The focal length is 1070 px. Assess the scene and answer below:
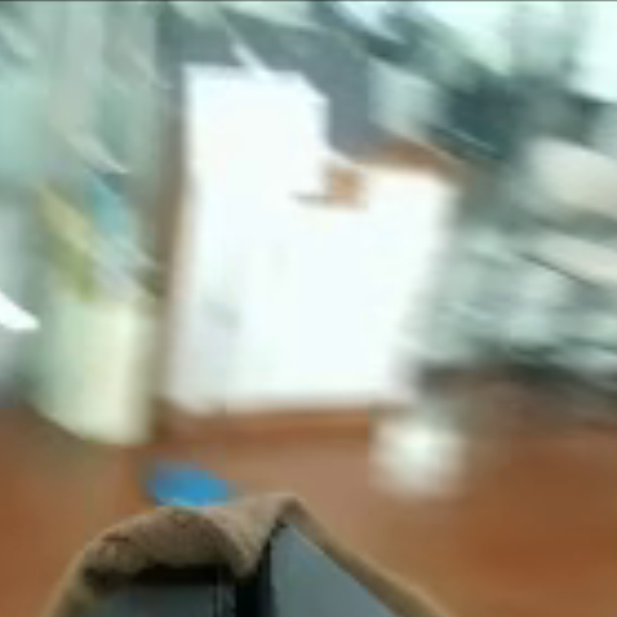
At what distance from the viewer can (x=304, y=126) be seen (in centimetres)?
234.0

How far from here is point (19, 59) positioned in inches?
82.78

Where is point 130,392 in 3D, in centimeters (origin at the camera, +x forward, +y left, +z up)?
(238.9, 40.0, -19.0)

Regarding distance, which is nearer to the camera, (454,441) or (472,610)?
(472,610)

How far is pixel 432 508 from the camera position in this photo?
236.2 cm

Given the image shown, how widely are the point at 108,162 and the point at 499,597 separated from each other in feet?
3.916

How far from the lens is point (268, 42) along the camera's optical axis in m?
2.248

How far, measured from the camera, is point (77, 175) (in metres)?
2.230

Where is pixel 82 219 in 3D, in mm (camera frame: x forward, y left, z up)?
(2244, 475, 187)

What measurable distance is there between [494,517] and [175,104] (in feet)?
3.732

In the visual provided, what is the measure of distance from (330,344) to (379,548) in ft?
2.034

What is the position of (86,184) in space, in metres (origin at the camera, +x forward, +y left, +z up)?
(2.240, 0.464, 0.260)

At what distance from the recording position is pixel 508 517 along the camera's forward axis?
2395 mm

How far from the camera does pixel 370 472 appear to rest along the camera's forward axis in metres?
2.465

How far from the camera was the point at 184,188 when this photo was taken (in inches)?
89.96

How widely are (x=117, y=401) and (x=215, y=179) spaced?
54.3 centimetres

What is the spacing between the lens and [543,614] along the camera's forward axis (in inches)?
80.14

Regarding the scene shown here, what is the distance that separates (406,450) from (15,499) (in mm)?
1004

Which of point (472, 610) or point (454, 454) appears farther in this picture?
point (454, 454)
